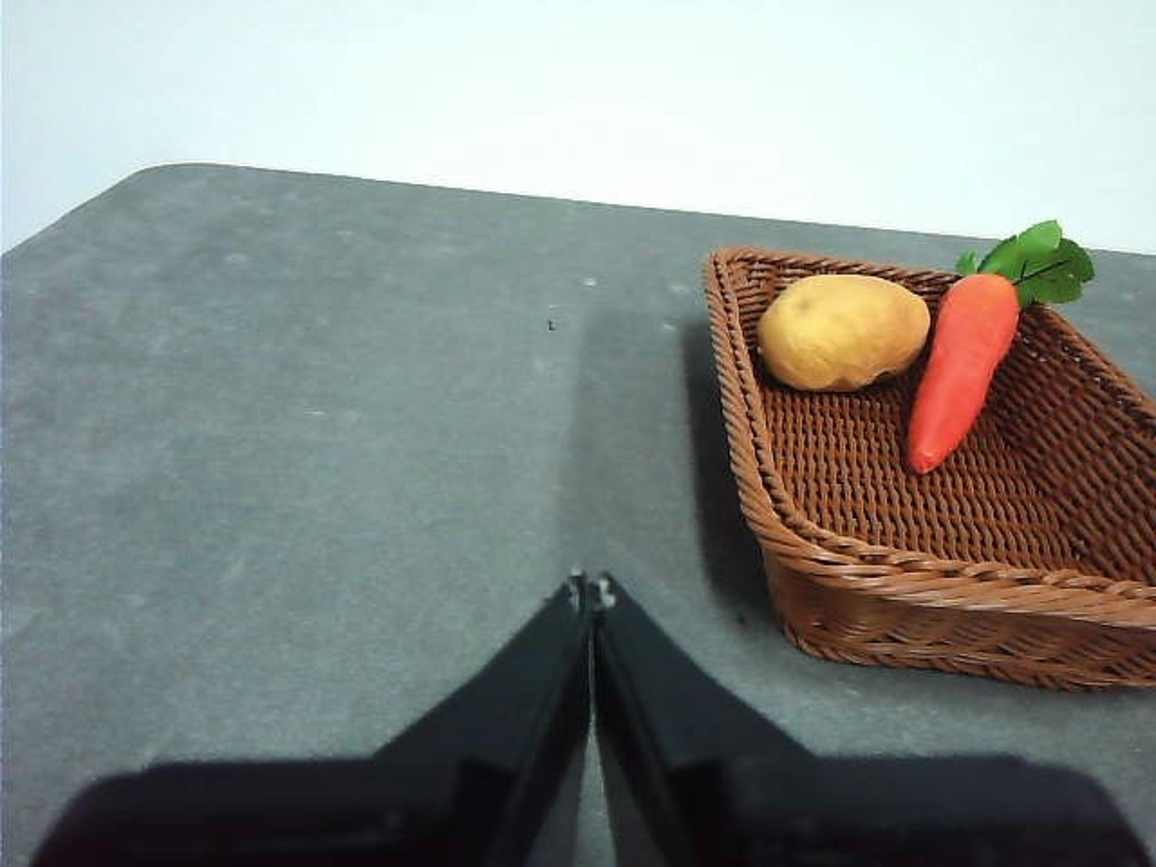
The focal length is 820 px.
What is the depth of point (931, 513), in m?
0.358
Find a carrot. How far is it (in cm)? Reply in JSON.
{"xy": [1034, 266], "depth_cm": 43.5}
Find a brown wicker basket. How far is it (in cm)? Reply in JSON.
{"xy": [945, 586], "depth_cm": 23.6}
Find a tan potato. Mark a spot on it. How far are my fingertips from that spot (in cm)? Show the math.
Where the fingertips would meet: at (597, 631), depth ≈ 12.3 cm
Tan potato: at (837, 333), depth ≈ 40.6 cm
Forward = object depth − fingertip depth = 40.6 − 12.3 = 28.3 cm
Right of the fingertips ≈ 12.0 cm
Down from the fingertips ≈ -8.0 cm
Straight-line distance = √(forward² + right² + down²) = √(28.3² + 12.0² + (-8.0)²) = 31.8 cm
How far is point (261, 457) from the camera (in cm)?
34.3
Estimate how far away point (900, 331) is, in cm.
41.6
